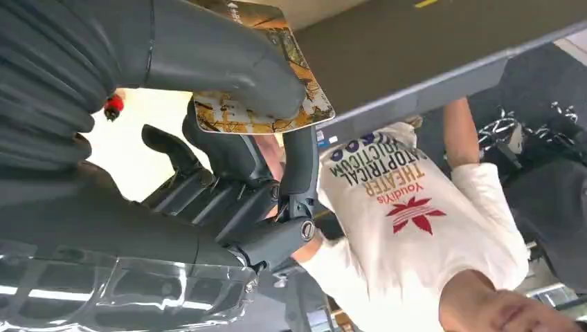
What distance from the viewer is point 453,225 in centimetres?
64.0

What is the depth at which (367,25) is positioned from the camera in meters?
0.30

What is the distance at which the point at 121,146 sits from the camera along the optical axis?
0.47 m

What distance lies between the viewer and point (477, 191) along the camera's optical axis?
2.289ft

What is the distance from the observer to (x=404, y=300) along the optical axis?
1.942 feet

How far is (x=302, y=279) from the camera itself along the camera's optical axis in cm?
338.3

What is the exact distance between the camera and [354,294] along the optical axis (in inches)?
25.05

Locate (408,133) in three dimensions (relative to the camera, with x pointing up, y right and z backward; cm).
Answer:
(10.2, 33.1, -86.8)

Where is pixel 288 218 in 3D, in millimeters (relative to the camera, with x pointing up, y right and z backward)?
(-21, -2, -128)

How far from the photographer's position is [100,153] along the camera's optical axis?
474 millimetres
